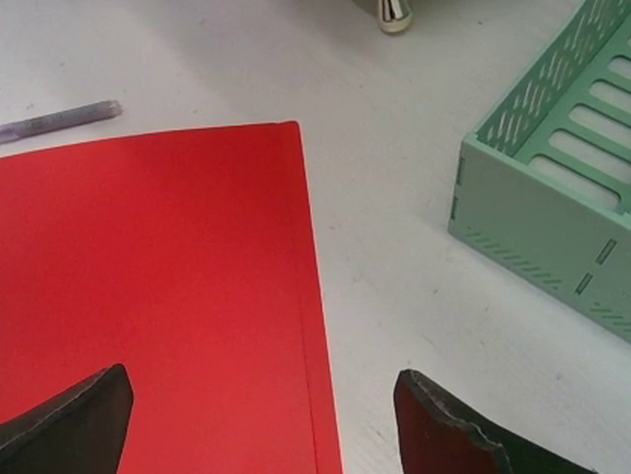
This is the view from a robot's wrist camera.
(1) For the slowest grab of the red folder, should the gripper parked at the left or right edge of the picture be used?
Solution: right
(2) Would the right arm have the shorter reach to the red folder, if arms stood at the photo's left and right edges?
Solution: no
